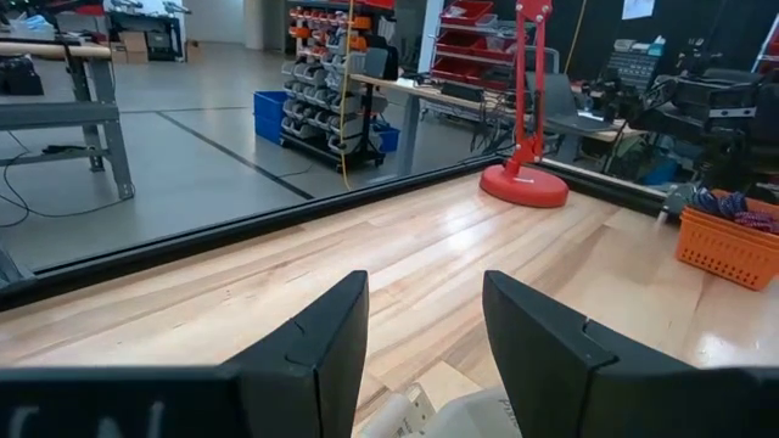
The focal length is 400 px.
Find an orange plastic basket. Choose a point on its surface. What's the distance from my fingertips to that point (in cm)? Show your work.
Where the fingertips would meet: pixel (429, 291), depth: about 11.0 cm
Orange plastic basket: pixel (721, 247), depth: about 47.2 cm
Forward = object depth - fingertip depth = 47.2 - 11.0 = 36.2 cm
Right of the fingertips: about 38.7 cm
Down from the fingertips: about 1.1 cm
Distance = sqrt(forward^2 + right^2 + down^2) = sqrt(36.2^2 + 38.7^2 + 1.1^2) = 53.0 cm
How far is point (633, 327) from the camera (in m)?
0.369
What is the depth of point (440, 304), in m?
0.369
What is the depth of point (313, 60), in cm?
329.6
